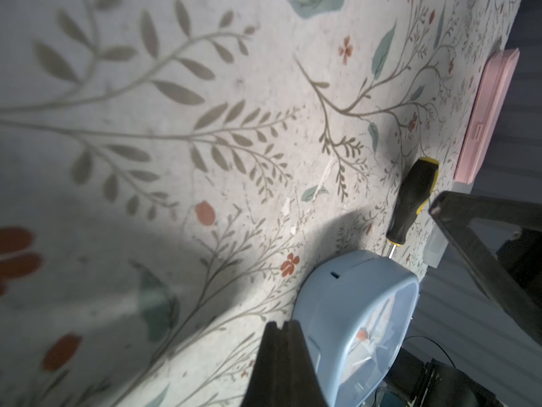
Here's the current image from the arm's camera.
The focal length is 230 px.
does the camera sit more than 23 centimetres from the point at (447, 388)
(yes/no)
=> yes
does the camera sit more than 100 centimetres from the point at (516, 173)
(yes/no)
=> no
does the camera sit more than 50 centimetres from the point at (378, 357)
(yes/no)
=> no
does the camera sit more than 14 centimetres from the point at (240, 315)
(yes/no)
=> no
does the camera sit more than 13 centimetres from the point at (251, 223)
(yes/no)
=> no
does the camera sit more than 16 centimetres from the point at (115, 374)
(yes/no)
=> no
